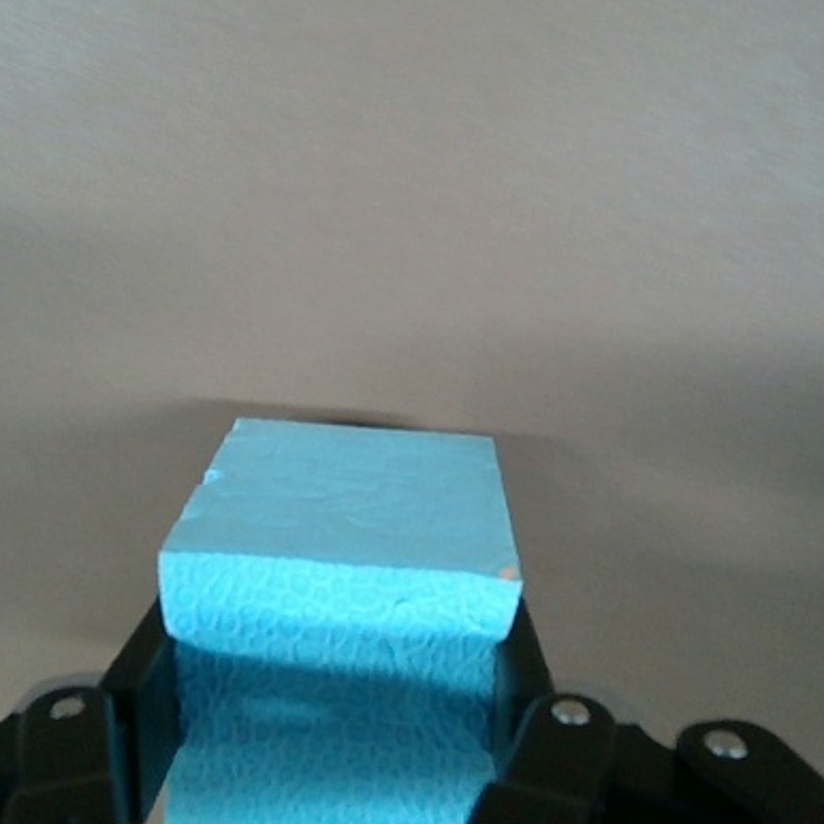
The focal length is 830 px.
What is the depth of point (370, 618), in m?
0.128
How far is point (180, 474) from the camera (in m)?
0.224
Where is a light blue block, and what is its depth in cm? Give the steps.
Location: (340, 562)
Endpoints: (173, 636), (504, 636)
Apparent span = 504 - 173 = 331 px
Real span ~ 5.3 cm
Depth = focal length * real span / apparent span = 830 * 5.3 / 331 = 13.3 cm
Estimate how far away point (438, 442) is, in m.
0.182
